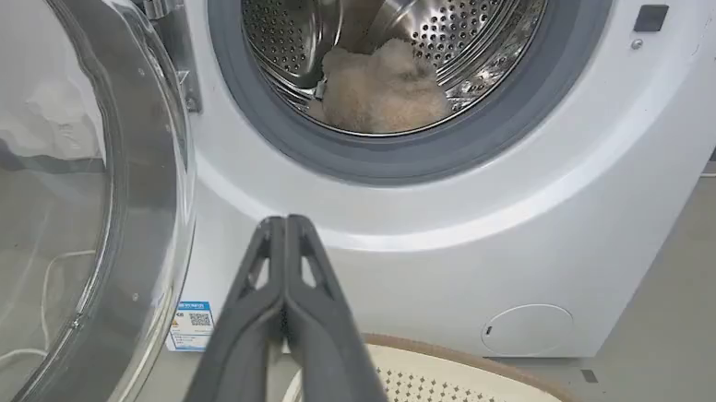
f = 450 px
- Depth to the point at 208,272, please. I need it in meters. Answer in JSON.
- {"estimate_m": 0.532}
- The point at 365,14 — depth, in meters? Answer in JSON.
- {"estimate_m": 0.754}
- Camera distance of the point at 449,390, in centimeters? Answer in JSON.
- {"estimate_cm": 54.7}
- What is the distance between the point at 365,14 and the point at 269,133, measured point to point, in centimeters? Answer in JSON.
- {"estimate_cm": 39.6}
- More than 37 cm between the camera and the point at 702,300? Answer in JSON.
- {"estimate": true}
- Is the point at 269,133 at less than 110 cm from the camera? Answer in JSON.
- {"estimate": true}
